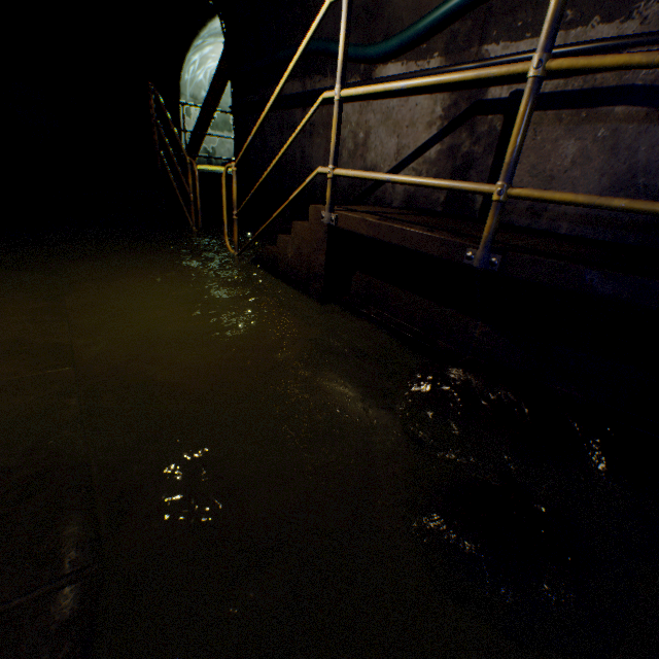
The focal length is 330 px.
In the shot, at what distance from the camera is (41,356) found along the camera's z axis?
191cm

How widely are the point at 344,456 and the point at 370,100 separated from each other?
382 cm

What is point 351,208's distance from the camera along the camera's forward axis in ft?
8.89

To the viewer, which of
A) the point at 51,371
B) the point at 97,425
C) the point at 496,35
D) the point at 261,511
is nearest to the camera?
the point at 261,511

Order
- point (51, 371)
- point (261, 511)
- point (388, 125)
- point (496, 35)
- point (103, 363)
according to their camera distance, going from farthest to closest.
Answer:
point (388, 125), point (496, 35), point (103, 363), point (51, 371), point (261, 511)

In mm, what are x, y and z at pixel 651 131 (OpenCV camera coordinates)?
(2041, -1257, 2090)

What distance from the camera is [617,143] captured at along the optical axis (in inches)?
86.3

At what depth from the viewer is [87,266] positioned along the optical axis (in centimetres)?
379

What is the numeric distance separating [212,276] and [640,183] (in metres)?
3.86

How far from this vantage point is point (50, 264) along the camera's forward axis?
11.0 feet

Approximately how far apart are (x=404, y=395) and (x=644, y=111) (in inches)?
92.9

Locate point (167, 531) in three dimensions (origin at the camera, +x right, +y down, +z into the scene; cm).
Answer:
(-60, 75, 122)

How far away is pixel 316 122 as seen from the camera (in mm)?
4469

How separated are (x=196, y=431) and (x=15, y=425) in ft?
2.40

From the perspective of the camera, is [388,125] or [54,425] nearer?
[54,425]

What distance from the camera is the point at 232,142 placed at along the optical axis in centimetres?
1527

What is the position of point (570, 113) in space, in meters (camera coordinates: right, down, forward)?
(1.71, -1.53, 2.34)

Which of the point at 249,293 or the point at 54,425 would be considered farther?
the point at 249,293

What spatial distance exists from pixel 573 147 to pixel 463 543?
8.90 ft

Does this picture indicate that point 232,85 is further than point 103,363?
Yes

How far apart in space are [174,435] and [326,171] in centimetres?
196

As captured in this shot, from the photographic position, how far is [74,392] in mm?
1673

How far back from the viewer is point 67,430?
1.44 m
